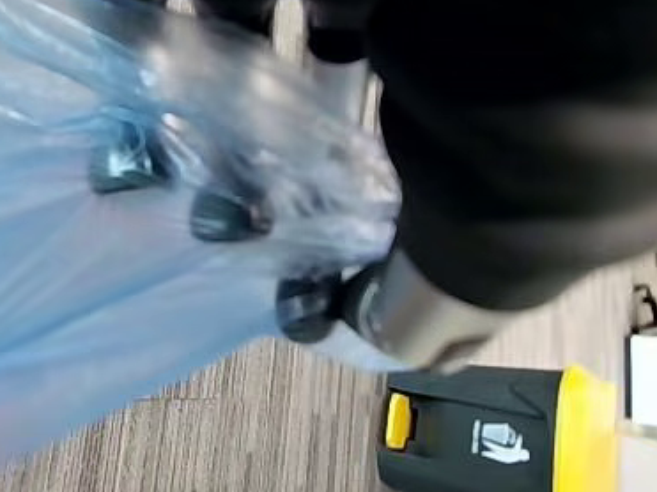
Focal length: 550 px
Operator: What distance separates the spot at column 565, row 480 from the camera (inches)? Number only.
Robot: 39.6
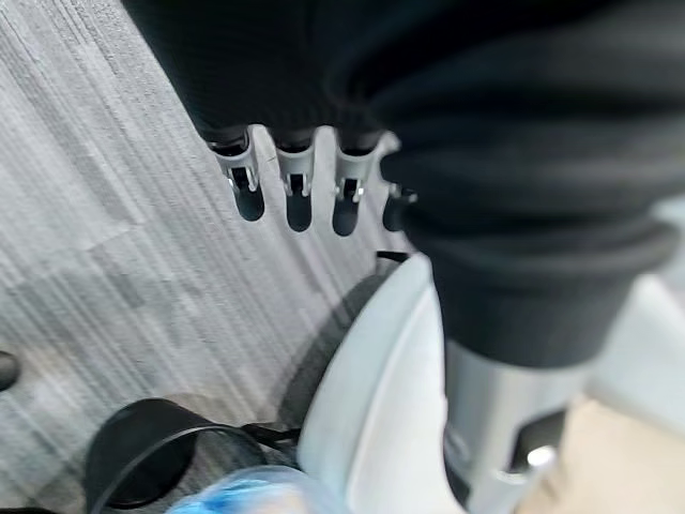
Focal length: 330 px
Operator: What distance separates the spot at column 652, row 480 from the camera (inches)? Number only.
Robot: 20.4
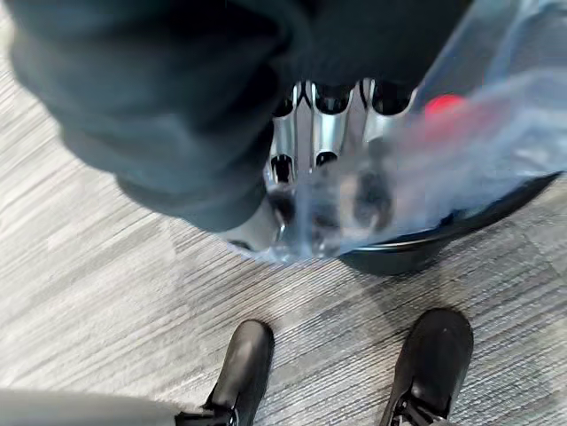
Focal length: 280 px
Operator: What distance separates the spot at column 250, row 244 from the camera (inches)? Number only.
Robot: 4.3
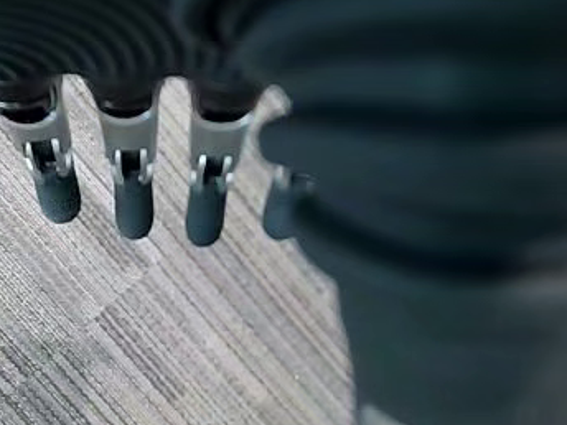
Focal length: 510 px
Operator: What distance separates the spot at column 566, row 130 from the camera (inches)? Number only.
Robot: 2.0
